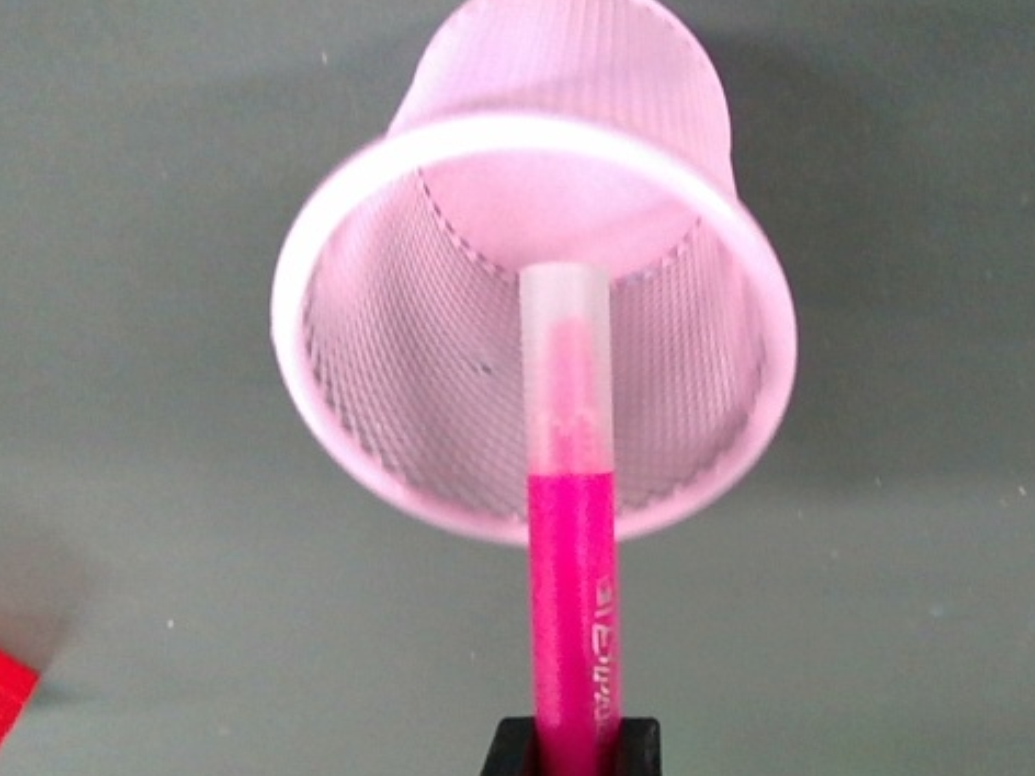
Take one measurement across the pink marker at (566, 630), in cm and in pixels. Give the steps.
Physical size ≈ 1.5 cm
Edge pixels: (530, 632), (618, 629)
Size in the image = sqrt((618 - 530)^2 + (632 - 629)^2) = 88 px
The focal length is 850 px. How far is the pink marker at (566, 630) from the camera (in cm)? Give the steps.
Depth = focal length * physical size / size in the image = 850 * 1.5 / 88 = 14.5 cm
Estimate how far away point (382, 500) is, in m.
0.309
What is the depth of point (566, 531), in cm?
14.2
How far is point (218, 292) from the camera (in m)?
0.248
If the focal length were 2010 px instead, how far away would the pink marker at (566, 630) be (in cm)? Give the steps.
Depth = focal length * physical size / size in the image = 2010 * 1.5 / 88 = 34.3 cm
